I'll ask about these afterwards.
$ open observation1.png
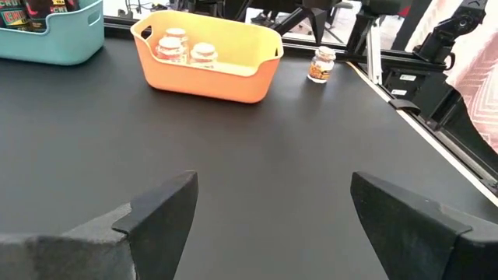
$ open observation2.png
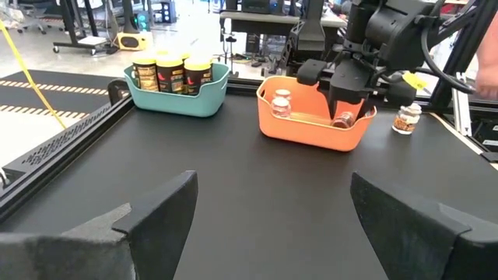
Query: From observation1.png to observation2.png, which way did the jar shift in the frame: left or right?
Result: right
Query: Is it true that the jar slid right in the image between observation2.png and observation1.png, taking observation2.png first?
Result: no
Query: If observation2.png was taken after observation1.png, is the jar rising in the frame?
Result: no
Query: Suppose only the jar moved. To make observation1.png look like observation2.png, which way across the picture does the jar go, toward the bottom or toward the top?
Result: toward the bottom
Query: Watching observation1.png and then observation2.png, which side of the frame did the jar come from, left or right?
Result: left
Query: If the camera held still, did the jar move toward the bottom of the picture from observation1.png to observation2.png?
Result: yes
